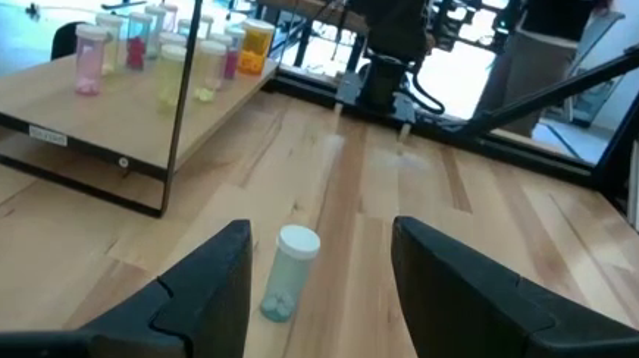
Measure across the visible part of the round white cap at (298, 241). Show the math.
True size ≈ 2.7 cm
Edge pixels: (279, 232), (317, 251)
Size in pixels = √((317 − 279)² + (251 − 232)²) = 42 px
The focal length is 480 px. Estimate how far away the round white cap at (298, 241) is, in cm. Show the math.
Distance from the camera = focal length × true size / size in pixels = 480 × 2.7 / 42 = 30.9 cm
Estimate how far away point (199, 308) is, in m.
0.064
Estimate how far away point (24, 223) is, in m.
0.342
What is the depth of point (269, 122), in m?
0.634
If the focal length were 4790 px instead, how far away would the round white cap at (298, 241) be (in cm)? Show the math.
Distance from the camera = focal length × true size / size in pixels = 4790 × 2.7 / 42 = 307.9 cm
